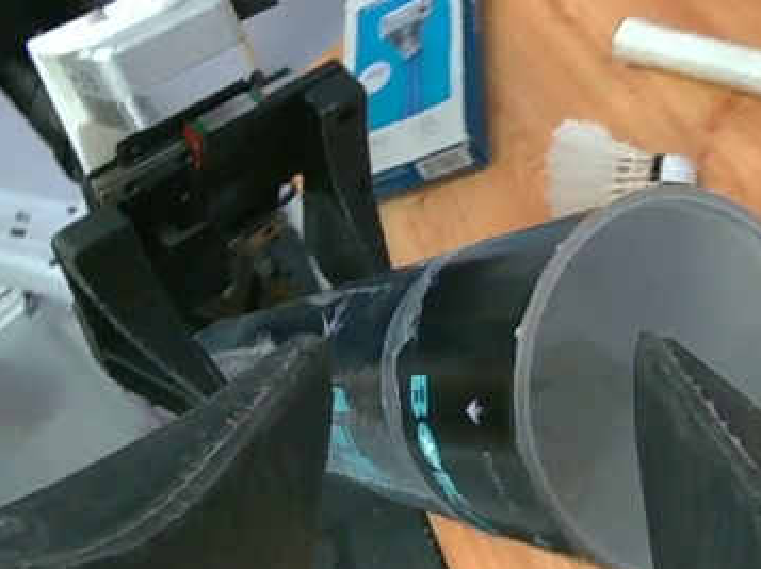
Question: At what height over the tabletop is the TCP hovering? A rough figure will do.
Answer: The tool tip's height over the tabletop is 34 centimetres.

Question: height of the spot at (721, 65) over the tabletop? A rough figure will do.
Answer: The spot at (721, 65) is 2 centimetres above the tabletop.

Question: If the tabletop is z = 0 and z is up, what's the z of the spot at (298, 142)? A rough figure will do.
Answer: Relative to the tabletop, the height of the spot at (298, 142) is 26 centimetres.

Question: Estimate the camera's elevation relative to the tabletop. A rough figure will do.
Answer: The lens's height over the tabletop is 46 centimetres.

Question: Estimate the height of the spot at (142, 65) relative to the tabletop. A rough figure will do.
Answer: Relative to the tabletop, the height of the spot at (142, 65) is 34 centimetres.

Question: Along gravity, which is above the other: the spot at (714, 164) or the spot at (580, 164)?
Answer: The one that's higher is the spot at (580, 164).

